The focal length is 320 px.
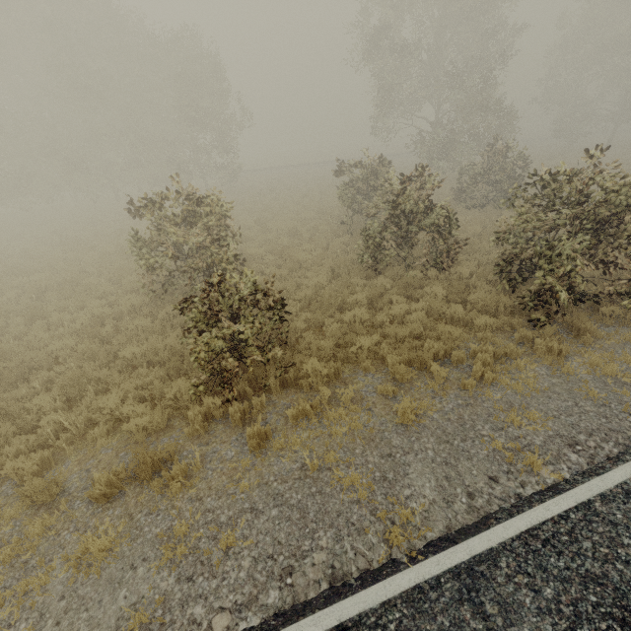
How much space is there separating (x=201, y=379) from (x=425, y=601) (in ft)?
16.3

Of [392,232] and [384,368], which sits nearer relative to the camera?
[384,368]

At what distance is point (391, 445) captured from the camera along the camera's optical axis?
207 inches

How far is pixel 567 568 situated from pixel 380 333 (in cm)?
544

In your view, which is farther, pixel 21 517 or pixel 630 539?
pixel 21 517

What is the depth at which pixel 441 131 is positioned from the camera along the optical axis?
2298cm

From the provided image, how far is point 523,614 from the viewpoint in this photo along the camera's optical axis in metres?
3.22

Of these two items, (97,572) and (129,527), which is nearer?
(97,572)

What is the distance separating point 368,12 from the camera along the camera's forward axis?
24.5 metres

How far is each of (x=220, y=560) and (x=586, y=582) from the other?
164 inches

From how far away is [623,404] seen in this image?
18.3 ft

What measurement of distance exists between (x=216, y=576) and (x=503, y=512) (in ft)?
12.4

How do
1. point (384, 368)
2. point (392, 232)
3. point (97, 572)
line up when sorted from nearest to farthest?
point (97, 572) < point (384, 368) < point (392, 232)

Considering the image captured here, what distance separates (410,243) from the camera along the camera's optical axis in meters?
10.8

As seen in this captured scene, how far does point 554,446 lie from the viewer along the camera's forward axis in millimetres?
4996

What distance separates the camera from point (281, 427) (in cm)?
578

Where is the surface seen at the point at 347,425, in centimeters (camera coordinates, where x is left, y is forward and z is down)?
(-58, 569, 198)

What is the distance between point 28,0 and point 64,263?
2170 cm

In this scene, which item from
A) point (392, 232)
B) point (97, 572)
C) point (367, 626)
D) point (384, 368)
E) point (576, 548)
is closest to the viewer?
point (367, 626)

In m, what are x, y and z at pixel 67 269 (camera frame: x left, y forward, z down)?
(10.84, 13.79, -2.00)

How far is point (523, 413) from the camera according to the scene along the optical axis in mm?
5594

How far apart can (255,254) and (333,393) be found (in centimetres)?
873

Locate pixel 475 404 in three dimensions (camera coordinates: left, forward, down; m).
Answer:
(-2.97, 5.85, 1.65)
